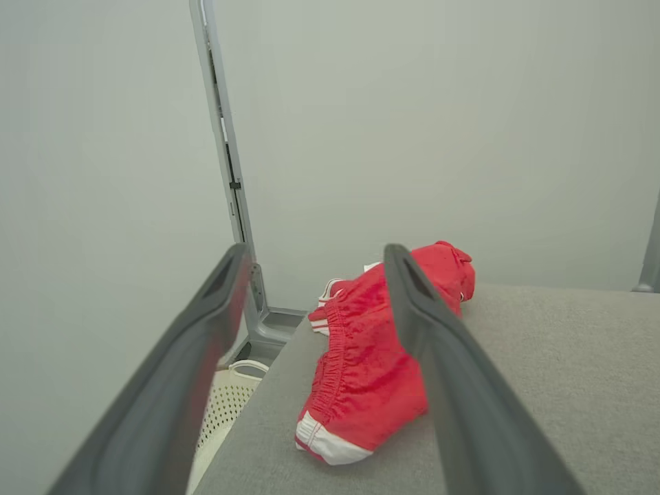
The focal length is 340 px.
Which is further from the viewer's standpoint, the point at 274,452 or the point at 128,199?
the point at 128,199

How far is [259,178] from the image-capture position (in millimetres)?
927

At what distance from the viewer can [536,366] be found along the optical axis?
0.380 meters

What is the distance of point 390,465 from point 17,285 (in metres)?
0.483

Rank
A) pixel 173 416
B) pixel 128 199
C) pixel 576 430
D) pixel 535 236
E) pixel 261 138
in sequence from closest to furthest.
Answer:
pixel 173 416, pixel 576 430, pixel 128 199, pixel 535 236, pixel 261 138

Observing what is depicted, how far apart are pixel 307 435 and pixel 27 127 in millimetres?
506

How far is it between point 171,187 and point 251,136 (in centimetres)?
31.3

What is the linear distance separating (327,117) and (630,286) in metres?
0.783

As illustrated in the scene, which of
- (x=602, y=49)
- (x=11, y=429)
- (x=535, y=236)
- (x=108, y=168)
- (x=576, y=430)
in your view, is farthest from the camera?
(x=535, y=236)

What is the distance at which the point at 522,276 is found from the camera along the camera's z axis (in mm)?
832

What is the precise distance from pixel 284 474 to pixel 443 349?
0.297m

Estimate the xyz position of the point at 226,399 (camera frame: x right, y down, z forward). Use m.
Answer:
(-0.226, 0.334, 0.727)

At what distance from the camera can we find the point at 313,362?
42.9 cm

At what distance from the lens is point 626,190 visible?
70.9cm

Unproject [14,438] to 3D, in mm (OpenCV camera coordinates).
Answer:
(-407, 250, 389)

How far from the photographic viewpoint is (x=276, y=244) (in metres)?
0.994

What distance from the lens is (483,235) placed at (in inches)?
32.38

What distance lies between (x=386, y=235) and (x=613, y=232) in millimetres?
480

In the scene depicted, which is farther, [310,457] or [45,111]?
[45,111]

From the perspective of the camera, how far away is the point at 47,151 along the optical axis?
420mm

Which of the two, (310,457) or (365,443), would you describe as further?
(310,457)

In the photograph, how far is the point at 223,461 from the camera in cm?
32.2

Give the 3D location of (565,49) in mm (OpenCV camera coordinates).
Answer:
(451, -380, 648)
